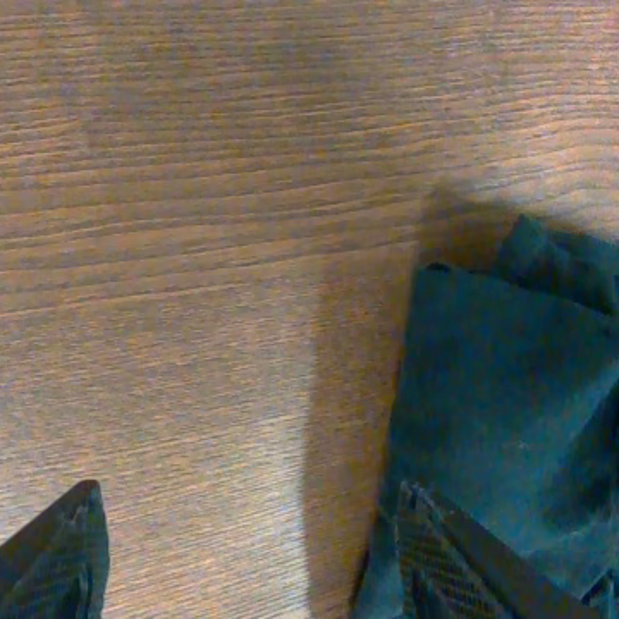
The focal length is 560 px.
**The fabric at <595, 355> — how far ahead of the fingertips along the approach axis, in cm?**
I'd say 8.2 centimeters.

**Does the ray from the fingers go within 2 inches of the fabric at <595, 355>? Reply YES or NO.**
NO

